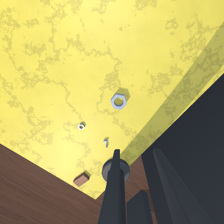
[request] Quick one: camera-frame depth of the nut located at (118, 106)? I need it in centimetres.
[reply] I'd say 36.5 cm.
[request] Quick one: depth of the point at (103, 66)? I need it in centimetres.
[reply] I'd say 35.1 cm.
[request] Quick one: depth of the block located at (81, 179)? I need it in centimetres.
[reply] I'd say 44.9 cm.
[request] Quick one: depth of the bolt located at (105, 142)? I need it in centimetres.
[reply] I'd say 40.4 cm.
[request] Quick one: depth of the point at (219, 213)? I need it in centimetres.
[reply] I'd say 43.8 cm.
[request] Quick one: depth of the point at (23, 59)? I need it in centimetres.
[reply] I'd say 35.9 cm.
